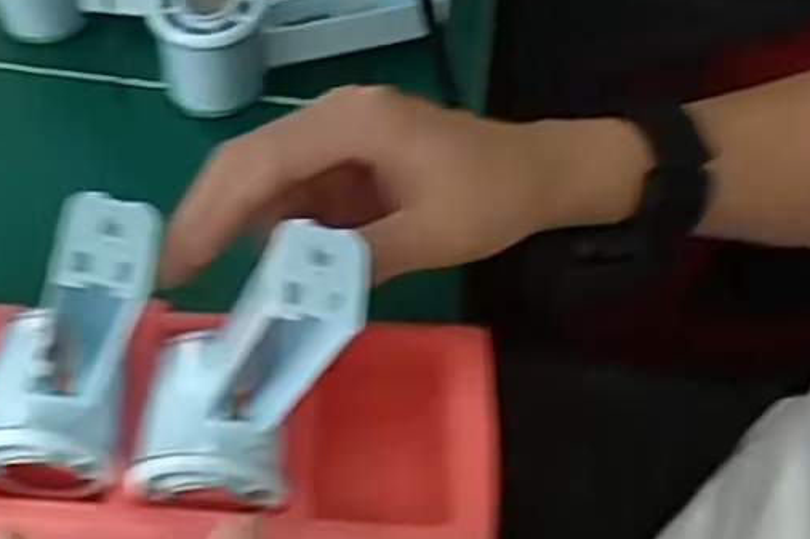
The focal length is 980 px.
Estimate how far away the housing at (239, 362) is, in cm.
32.0
